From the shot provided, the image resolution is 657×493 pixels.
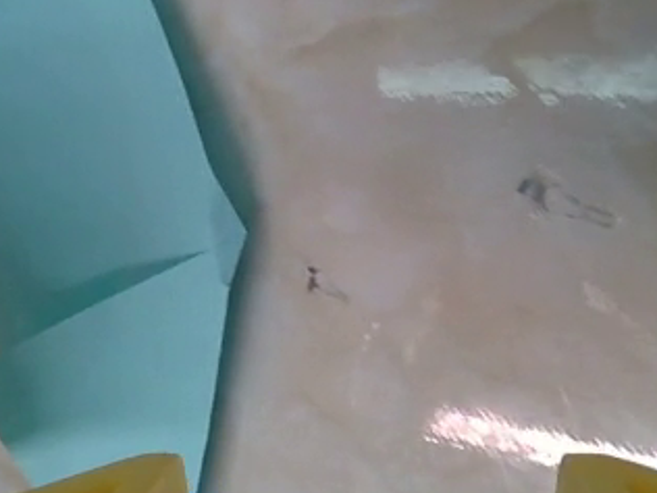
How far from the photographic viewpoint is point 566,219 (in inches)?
5.00

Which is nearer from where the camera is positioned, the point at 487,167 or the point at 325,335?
the point at 487,167

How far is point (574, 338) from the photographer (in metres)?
0.13

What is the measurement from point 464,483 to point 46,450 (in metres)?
0.11

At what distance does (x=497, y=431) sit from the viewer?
0.469 feet

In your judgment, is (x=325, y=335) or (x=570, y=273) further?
(x=325, y=335)

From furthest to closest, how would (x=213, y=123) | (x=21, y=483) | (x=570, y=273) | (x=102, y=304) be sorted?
(x=21, y=483), (x=102, y=304), (x=213, y=123), (x=570, y=273)

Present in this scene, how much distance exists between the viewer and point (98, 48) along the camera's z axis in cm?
18.4

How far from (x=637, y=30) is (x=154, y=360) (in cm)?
12.8

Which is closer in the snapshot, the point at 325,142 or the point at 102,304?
the point at 325,142

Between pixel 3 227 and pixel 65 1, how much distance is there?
0.216 ft

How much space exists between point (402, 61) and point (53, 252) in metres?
0.11

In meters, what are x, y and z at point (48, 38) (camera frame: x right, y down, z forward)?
(-0.066, -0.049, 0.193)

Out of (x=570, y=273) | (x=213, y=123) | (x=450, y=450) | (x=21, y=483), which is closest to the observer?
(x=570, y=273)

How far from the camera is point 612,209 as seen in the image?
122mm

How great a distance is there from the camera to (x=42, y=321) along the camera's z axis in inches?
8.52

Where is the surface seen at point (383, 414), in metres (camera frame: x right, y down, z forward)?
(0.011, 0.032, 0.158)

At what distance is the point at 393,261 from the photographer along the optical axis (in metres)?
0.15

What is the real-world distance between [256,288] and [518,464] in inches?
2.50

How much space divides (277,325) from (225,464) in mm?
40

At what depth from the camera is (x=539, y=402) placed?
5.37 inches

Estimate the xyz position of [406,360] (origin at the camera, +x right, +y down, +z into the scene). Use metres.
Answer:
(0.014, 0.021, 0.152)

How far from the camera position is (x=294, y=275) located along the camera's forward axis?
165 millimetres
